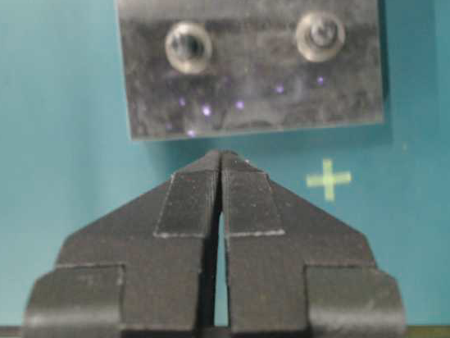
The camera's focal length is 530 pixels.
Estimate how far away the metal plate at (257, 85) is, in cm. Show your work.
True size ≈ 14.5 cm
Opposite edges: (123, 54), (378, 33)
Apparent size = √((378 - 123)² + (54 - 33)²) = 256 px
Depth = focal length · true size / apparent size = 530 · 14.5 / 256 = 30.0 cm
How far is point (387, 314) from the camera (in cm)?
7.8
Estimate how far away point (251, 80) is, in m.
0.304
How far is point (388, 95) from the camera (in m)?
0.324
